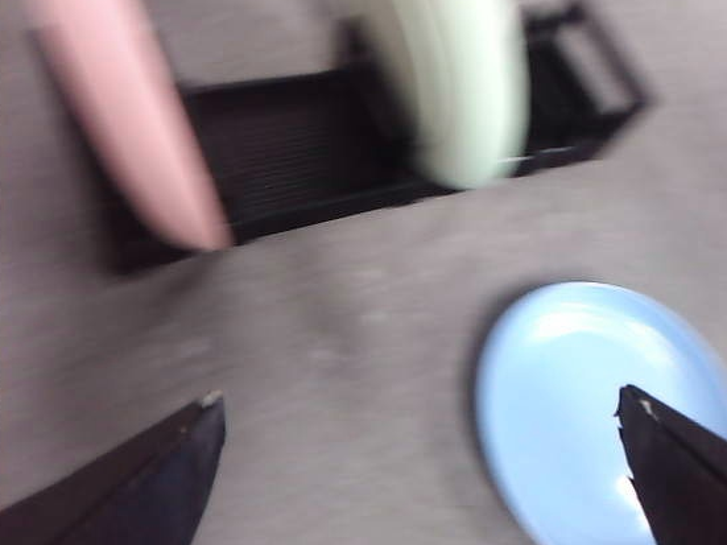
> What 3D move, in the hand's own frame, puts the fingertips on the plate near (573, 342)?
4.3 in right; 5.4 in down; 11.2 in forward
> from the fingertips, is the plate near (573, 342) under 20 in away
yes
